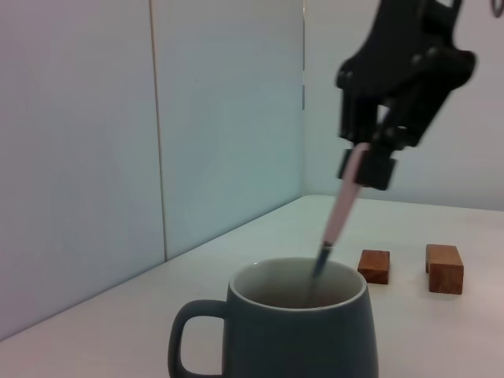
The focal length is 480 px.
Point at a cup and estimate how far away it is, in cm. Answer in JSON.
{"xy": [276, 339], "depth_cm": 24.3}
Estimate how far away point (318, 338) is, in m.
0.24
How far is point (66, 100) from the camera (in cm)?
43.0
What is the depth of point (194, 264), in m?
0.56
